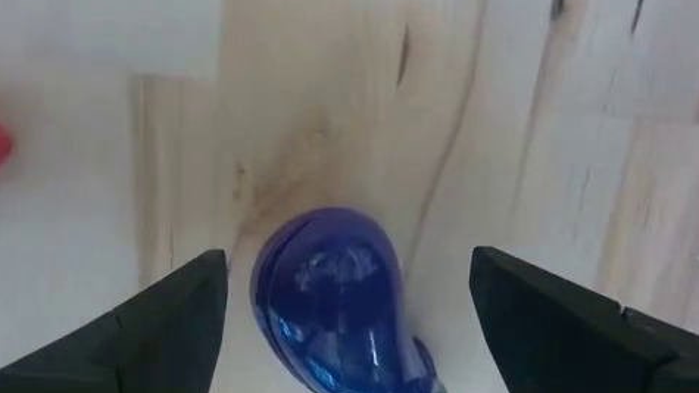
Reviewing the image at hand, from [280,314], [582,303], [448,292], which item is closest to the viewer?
[582,303]

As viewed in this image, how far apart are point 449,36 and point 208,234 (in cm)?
7.9

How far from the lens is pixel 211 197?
120 millimetres

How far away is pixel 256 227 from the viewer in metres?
0.125

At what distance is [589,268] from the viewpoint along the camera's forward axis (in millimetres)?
142

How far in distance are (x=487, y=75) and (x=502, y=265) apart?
1.97 inches

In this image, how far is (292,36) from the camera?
0.112 metres

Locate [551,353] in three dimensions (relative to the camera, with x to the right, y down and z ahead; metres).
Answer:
(0.032, 0.025, 0.081)

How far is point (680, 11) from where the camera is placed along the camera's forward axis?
12.3 cm

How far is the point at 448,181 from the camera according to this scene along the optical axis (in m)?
0.128

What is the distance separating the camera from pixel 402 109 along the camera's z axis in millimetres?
121

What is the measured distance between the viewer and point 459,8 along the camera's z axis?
115mm

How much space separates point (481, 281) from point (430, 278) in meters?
0.033

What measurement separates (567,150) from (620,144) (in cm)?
1.4

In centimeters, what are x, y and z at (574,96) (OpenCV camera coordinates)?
(5.7, -2.6, 12.6)

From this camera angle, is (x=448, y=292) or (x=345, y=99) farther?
(x=448, y=292)

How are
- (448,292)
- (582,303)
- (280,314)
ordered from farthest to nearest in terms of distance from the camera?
(448,292), (280,314), (582,303)

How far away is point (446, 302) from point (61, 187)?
0.108 metres

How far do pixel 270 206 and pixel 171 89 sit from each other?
38 mm

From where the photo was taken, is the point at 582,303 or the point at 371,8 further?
the point at 371,8

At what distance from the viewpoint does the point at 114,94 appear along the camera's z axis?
0.110 m

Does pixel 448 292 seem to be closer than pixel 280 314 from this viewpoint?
No

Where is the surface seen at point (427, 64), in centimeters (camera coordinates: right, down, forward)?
(1.9, -3.2, 11.8)
